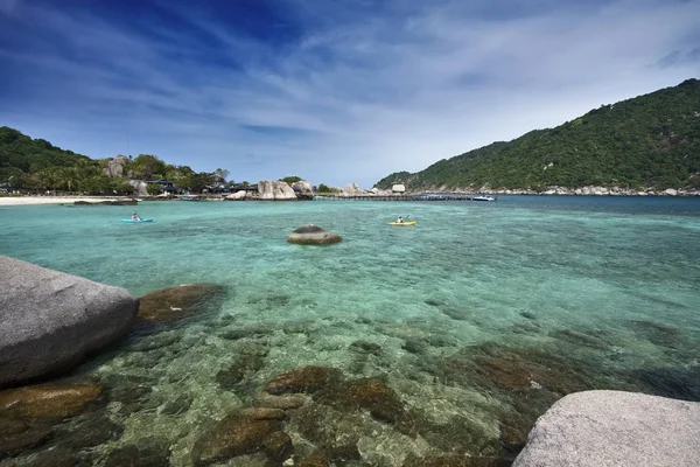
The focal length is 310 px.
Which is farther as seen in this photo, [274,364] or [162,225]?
[162,225]

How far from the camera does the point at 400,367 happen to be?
23.9 ft

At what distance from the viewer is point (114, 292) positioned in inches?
322

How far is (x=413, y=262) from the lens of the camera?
18.5m

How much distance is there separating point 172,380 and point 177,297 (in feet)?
17.5

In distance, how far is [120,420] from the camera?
542cm

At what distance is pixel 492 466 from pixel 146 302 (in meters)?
10.9

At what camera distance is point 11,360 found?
5.85m

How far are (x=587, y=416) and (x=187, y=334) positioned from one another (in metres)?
8.94

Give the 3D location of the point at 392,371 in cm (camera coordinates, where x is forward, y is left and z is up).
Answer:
(707, -97, -314)

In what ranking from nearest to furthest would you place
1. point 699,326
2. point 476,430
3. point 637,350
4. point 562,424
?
point 562,424, point 476,430, point 637,350, point 699,326

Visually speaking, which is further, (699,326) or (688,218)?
(688,218)

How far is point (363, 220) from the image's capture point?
44.9 meters

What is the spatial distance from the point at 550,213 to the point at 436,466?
64.9m

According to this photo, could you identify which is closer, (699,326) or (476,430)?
(476,430)

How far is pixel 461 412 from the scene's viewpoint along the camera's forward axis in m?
5.72

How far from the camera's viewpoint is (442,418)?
5.57 m

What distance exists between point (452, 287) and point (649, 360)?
6.64 metres

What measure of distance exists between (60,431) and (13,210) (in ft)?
246

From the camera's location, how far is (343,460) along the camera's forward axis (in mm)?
4660

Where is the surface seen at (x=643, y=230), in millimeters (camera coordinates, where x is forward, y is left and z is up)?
(33719, -31767, 316)

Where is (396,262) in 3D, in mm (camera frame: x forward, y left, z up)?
(18516, -2740, -1699)

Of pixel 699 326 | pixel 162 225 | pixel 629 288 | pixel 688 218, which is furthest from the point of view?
pixel 688 218
